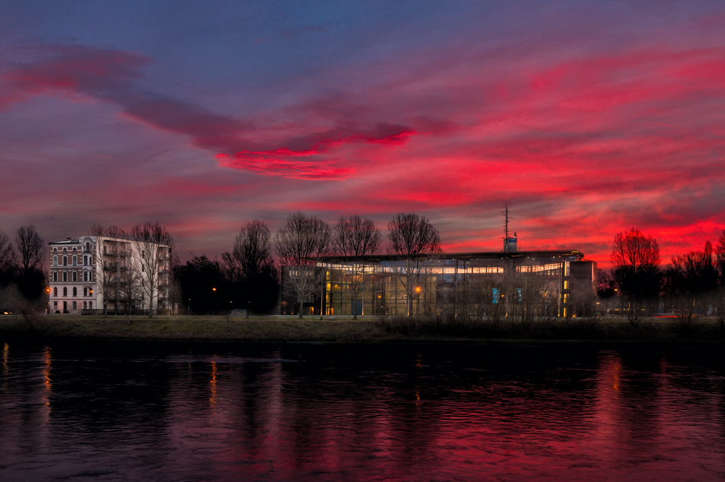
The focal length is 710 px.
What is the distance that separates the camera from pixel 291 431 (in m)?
24.6

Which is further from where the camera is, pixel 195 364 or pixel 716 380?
pixel 195 364

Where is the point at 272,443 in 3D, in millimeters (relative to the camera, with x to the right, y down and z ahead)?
(-2818, 6360, 22612)

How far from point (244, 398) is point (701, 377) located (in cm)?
2747

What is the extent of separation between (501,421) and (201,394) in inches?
597

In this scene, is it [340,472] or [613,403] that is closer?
[340,472]

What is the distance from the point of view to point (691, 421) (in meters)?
26.5

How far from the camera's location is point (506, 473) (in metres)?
18.7

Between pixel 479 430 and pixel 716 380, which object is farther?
pixel 716 380

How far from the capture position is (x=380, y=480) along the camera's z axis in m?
18.0

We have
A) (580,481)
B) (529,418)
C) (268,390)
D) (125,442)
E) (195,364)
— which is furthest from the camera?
(195,364)

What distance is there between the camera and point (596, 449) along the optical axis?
851 inches

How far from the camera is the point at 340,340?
7621 centimetres

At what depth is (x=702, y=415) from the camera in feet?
91.4

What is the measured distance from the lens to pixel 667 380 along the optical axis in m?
40.4

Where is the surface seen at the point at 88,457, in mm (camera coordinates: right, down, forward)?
(-7788, 6160, 20804)

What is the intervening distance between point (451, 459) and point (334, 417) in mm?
7933

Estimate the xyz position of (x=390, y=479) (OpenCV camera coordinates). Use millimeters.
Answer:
(706, 6028, 18088)

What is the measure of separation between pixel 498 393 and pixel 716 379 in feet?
51.7

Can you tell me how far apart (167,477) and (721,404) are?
954 inches

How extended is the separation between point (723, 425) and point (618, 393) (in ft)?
30.3

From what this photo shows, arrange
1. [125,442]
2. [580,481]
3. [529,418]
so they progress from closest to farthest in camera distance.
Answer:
[580,481], [125,442], [529,418]

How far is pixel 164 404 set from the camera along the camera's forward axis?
31.2m
